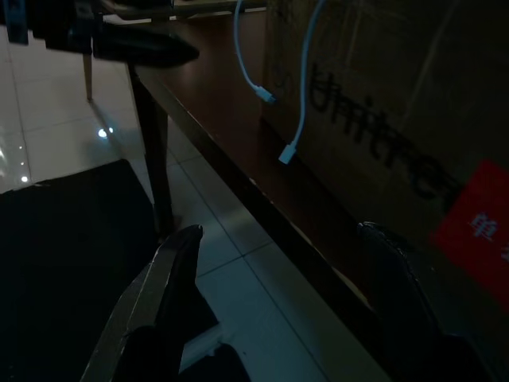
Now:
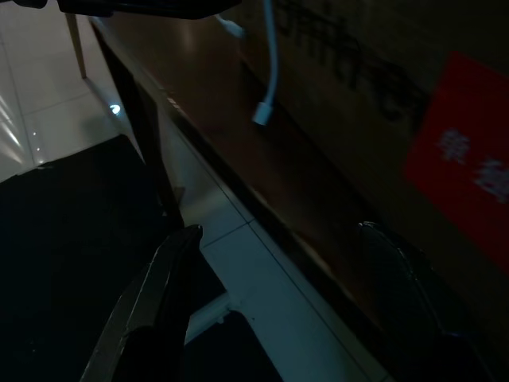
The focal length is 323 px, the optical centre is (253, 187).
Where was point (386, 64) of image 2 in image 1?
[423, 155]
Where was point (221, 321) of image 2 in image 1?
[212, 353]
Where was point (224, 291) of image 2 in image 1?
[216, 323]
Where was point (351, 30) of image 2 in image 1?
[392, 122]
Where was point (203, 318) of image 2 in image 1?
[193, 351]
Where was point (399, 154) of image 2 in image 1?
[428, 226]
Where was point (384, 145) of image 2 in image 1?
[414, 216]
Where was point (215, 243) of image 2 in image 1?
[209, 273]
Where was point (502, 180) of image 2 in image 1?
out of view
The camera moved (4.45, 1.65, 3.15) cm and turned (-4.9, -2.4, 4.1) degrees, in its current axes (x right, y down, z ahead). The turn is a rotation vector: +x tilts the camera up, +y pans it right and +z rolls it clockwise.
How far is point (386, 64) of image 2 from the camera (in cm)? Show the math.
In image 1: (423, 155)
Lens distortion: small
Corrected for the turn = (423, 155) rotated by (4.9, 2.4, -4.1) degrees = (439, 113)
Shift in x = 439 − 386 = 53 px
Pixels from centre = 439 − 253 = 186 px
Depth = (focal length × move right − pixels from centre × move ahead) ÷ shift = (323 × 4.45 − 186 × 3.15) ÷ 53 = (1437.35 − 585.9) ÷ 53 = 851.45 ÷ 53 = 16.1 cm
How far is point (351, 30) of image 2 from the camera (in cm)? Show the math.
In image 1: (392, 122)
Lens distortion: small
Corrected for the turn = (392, 122) rotated by (4.9, 2.4, -4.1) degrees = (405, 80)
Shift in x = 405 − 351 = 54 px
Pixels from centre = 405 − 253 = 152 px
Depth = (focal length × move right − pixels from centre × move ahead) ÷ shift = (323 × 4.45 − 152 × 3.15) ÷ 54 = (1437.35 − 478.8) ÷ 54 = 958.55 ÷ 54 = 17.8 cm
